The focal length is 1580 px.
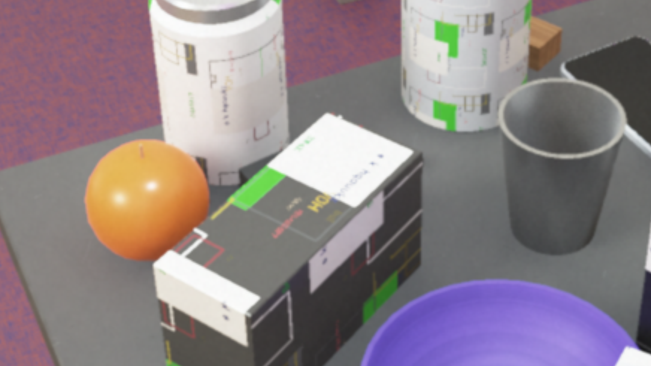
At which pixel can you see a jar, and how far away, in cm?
(465,6), 102.9 cm

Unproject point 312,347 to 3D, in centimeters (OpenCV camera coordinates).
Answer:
(-0.7, 9.6, 92.5)

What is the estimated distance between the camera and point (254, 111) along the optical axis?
1029 millimetres

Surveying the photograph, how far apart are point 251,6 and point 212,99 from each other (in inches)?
2.76

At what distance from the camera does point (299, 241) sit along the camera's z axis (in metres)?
0.89

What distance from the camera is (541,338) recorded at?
3.071 ft

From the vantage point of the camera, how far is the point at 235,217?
90.6 cm

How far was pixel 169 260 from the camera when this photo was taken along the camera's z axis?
0.88m

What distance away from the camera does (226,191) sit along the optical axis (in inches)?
42.01

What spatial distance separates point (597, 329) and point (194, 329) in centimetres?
23.3

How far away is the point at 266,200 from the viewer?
3.004 ft

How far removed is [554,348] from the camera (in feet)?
3.06

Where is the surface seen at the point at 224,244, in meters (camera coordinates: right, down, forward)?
(-0.057, 0.034, 0.889)
